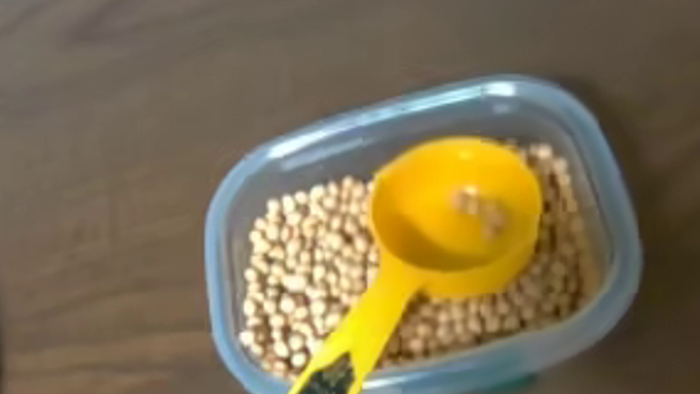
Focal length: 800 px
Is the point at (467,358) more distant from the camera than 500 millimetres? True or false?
false
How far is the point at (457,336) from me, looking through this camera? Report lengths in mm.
roughly 301 millimetres
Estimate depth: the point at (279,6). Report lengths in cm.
roughly 48.1 centimetres
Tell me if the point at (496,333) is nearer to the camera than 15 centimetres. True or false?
false
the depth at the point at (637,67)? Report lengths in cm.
roughly 39.5 centimetres
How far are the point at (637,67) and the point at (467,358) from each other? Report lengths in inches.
roughly 7.7 inches
